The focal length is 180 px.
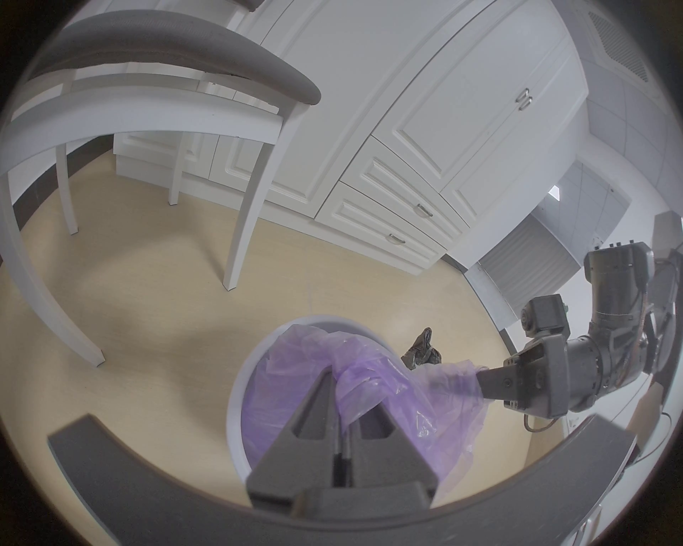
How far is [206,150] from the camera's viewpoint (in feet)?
1.340

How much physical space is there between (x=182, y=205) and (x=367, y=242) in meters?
0.750

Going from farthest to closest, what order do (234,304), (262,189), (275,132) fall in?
(234,304) > (262,189) > (275,132)

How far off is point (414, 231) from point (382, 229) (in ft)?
0.568

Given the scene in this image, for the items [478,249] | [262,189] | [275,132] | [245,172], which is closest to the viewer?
[275,132]

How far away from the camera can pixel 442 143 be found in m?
0.529

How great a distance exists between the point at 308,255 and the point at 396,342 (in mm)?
455

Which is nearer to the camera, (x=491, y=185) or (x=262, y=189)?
(x=262, y=189)

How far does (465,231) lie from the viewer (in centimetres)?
90.0

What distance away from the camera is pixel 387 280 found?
89.3 centimetres

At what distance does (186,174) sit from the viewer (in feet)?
1.454

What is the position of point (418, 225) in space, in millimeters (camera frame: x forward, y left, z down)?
(805, -357, -226)

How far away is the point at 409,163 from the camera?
0.573 m

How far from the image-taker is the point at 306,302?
528 millimetres

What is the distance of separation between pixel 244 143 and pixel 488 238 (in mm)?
2578

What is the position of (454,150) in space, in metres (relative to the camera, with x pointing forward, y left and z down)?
(0.551, -0.426, -0.466)

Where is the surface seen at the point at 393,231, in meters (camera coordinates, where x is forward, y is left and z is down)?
(0.808, -0.237, -0.190)

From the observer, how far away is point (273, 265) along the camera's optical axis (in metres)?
0.545

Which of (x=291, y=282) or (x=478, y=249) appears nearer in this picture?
(x=291, y=282)

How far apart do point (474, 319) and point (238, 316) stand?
5.811 ft

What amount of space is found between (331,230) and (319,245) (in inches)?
3.08

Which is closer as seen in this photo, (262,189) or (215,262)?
(262,189)

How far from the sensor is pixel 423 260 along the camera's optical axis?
1.021m
